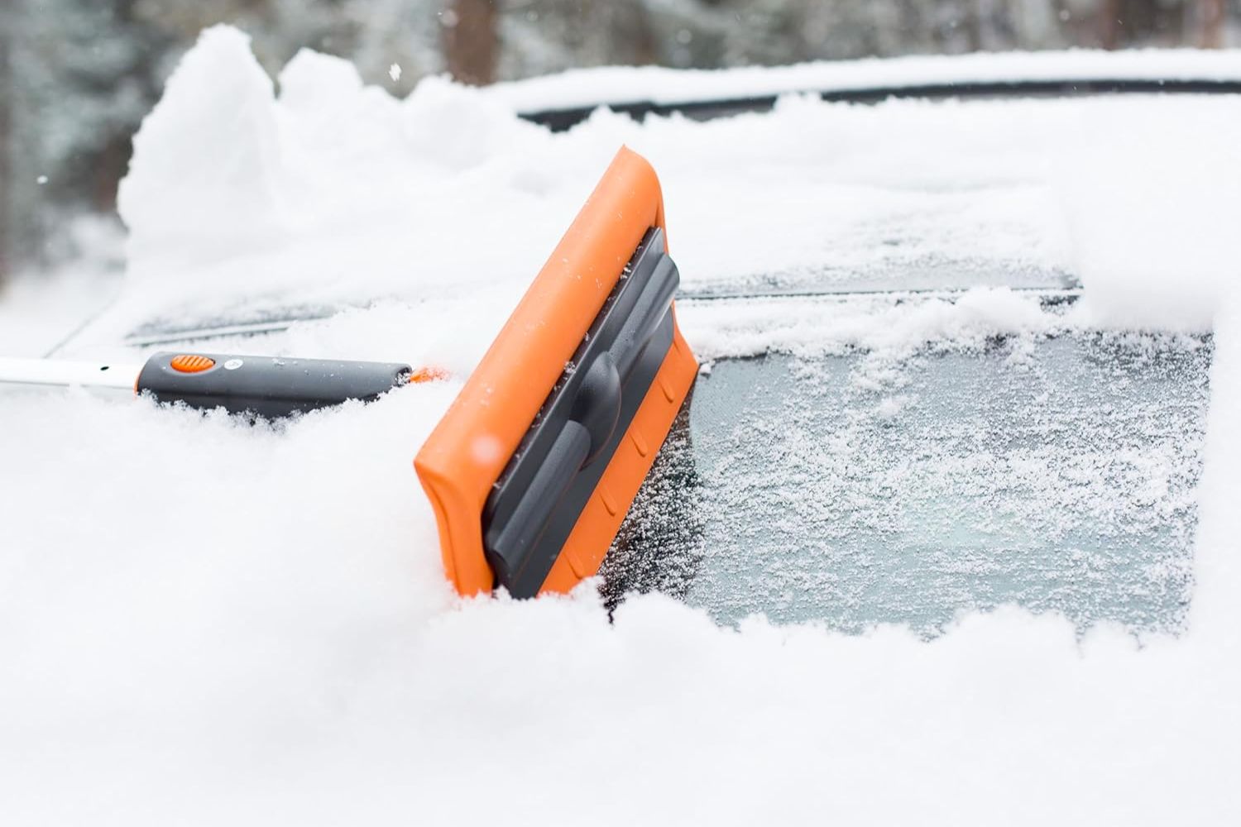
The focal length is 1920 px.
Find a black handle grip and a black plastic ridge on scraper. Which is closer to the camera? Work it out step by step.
Black handle grip: at (265, 382), depth ≈ 107.6 cm
Black plastic ridge on scraper: at (580, 424), depth ≈ 93.1 cm
Compare the depths: 93.1 < 107.6
Closer to the camera: black plastic ridge on scraper
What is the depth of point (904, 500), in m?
0.97
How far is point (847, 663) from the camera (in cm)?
86.1
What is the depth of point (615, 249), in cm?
99.7
